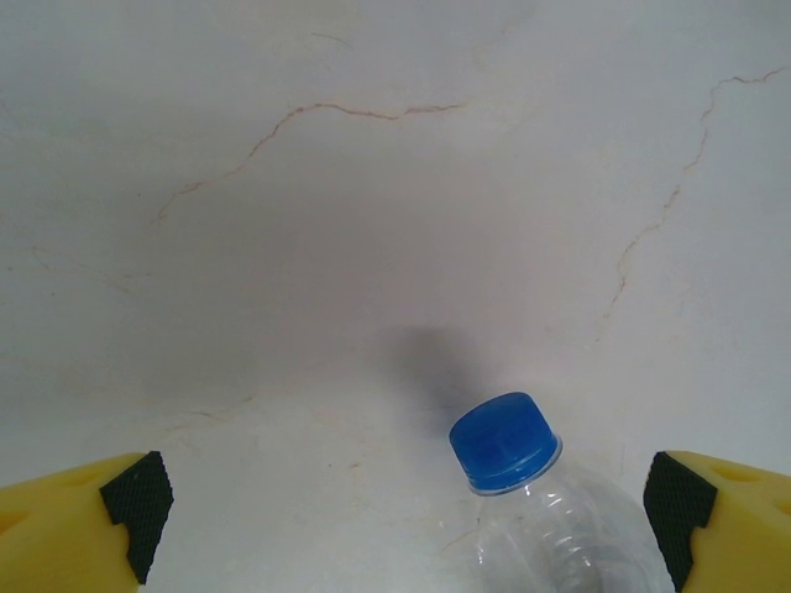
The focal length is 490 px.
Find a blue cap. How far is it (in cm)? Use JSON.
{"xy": [503, 441], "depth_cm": 14.1}
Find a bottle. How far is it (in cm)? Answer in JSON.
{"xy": [559, 528], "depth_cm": 18.7}
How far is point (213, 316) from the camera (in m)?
0.156
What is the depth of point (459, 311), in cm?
18.7
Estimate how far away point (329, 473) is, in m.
0.161
